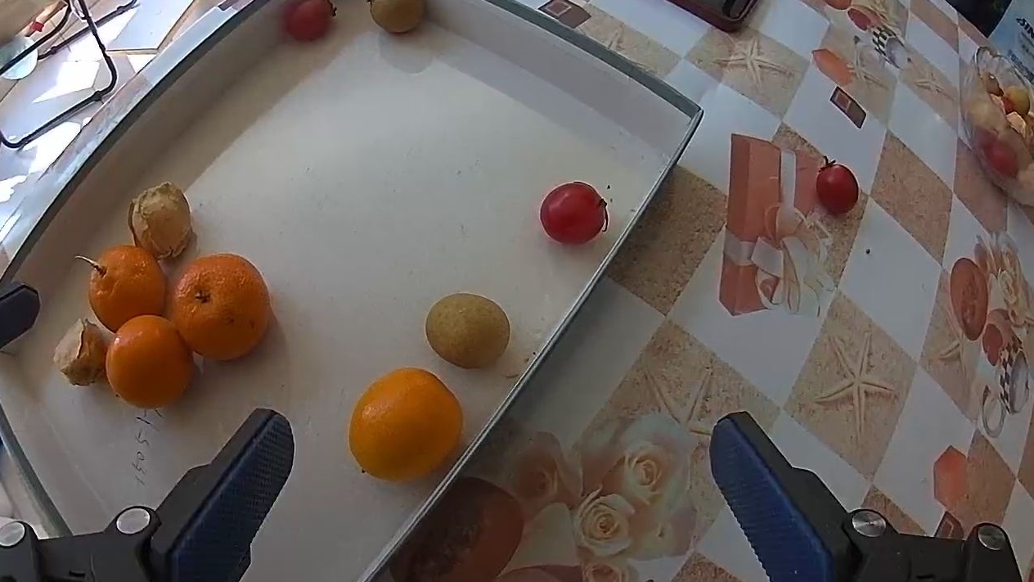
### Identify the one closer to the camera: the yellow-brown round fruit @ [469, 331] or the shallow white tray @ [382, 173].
The yellow-brown round fruit is in front.

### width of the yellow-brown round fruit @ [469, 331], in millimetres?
The yellow-brown round fruit @ [469, 331]: about 28 millimetres.

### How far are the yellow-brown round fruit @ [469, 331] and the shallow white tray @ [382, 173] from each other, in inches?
My estimate is 3.3 inches.

